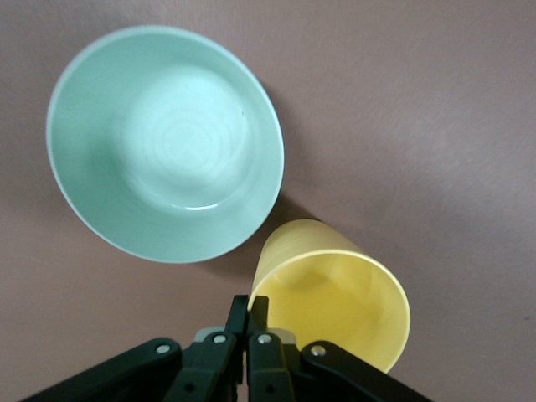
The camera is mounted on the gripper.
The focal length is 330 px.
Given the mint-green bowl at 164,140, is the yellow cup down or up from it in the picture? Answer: down
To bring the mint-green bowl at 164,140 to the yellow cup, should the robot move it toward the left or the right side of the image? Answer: right
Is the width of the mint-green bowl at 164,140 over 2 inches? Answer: yep
